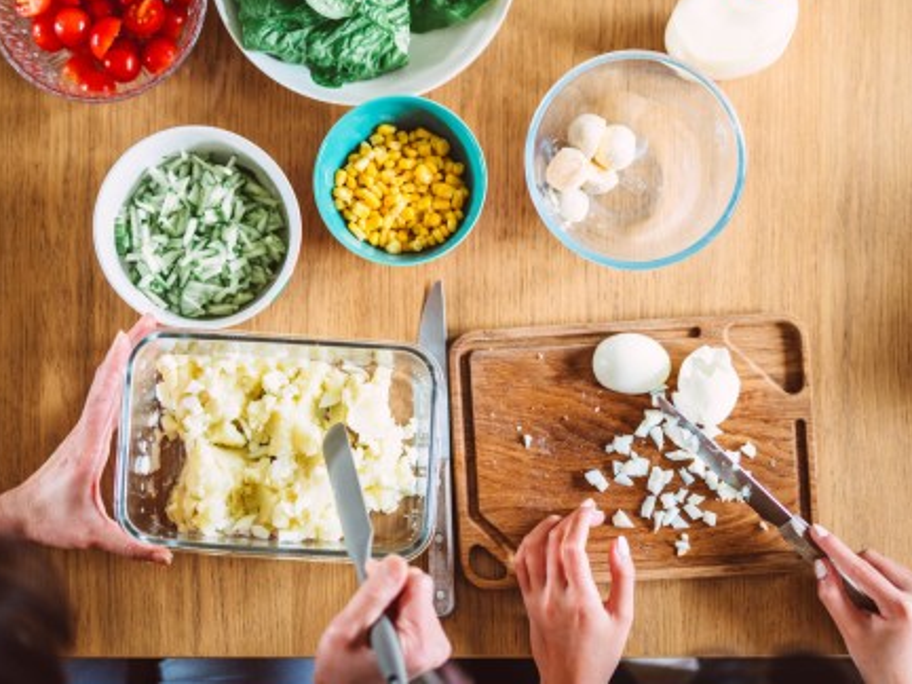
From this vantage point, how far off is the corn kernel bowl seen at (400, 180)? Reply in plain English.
Maybe 88.4 centimetres.
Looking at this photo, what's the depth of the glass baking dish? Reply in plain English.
Somewhere near 89.2 centimetres.
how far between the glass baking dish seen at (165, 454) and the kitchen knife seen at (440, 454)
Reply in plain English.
Somewhere around 18.9 centimetres.
